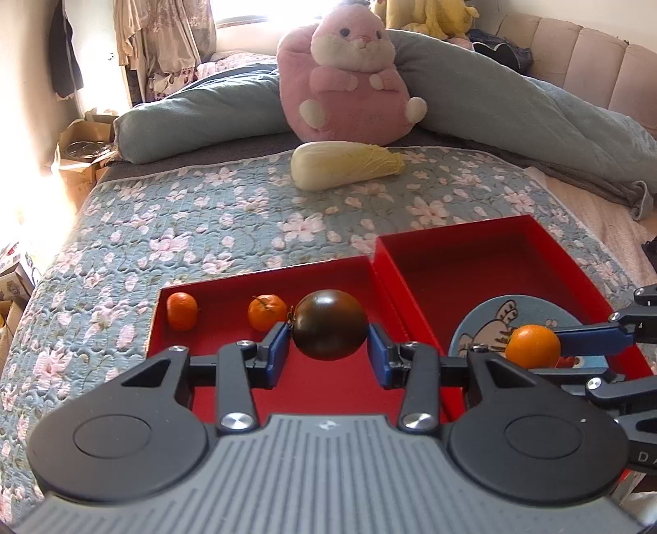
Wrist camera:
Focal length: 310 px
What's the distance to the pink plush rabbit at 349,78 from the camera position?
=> 55.9cm.
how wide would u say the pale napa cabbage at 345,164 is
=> 7.5cm.
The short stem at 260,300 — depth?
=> 29.2cm.
